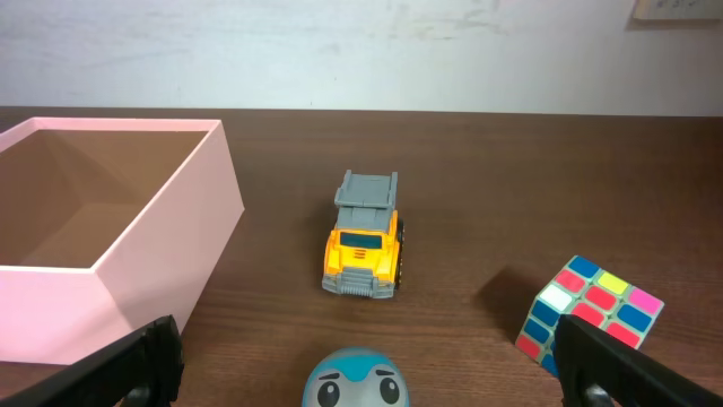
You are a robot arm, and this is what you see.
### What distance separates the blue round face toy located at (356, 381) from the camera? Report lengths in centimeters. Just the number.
18.5

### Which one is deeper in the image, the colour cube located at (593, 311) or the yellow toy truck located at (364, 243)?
yellow toy truck

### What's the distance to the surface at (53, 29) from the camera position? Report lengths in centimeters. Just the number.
56.1

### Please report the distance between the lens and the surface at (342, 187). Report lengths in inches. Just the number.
12.5

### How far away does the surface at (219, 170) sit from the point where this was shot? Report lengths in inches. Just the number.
13.2

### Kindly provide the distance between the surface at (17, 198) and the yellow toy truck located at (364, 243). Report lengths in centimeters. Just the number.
31.8

